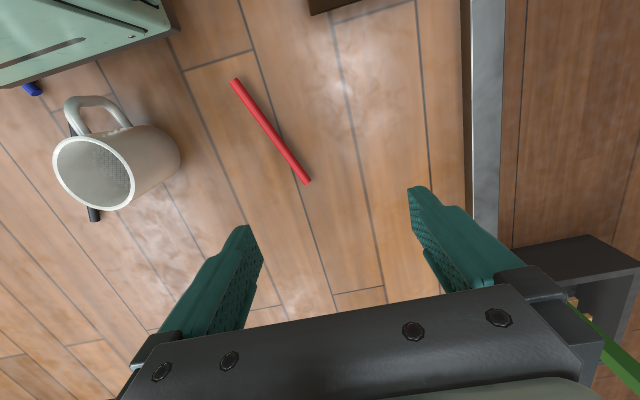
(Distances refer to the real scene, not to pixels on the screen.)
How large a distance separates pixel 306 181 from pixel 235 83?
0.142 m

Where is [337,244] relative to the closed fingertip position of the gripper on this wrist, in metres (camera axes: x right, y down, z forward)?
(0.021, 0.053, 0.234)

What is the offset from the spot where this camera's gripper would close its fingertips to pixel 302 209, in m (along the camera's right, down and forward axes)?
(-0.032, -0.002, 0.210)

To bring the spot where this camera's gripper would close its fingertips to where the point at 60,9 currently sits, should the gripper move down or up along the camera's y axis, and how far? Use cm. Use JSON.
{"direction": "up", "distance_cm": 11.7}

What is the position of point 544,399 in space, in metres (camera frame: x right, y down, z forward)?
(0.035, 0.031, 0.039)

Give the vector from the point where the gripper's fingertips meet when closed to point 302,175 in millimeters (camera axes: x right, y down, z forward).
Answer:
(-29, -48, 176)

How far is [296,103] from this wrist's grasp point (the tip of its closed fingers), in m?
0.205

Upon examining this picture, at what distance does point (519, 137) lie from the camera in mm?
1121

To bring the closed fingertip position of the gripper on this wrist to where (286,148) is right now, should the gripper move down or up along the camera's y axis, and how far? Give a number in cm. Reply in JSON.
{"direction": "up", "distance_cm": 8.2}

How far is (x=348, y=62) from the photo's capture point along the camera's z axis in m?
0.285

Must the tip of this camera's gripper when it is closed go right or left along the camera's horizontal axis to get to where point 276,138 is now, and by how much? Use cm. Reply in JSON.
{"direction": "left", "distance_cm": 6.0}

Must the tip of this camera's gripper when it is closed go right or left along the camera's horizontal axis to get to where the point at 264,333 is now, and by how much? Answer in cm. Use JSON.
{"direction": "left", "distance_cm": 2.1}

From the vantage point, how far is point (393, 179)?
343 millimetres

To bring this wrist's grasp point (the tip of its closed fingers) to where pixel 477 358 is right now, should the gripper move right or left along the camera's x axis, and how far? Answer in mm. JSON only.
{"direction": "right", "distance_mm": 23}

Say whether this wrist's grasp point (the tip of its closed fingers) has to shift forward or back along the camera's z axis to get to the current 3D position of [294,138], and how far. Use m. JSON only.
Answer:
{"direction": "forward", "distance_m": 0.168}

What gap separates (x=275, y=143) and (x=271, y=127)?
0.020 metres

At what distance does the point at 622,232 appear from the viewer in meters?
1.318

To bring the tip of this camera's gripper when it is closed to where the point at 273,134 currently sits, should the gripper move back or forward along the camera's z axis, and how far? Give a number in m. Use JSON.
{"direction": "forward", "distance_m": 0.155}

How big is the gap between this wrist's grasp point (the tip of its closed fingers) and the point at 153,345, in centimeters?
9.9
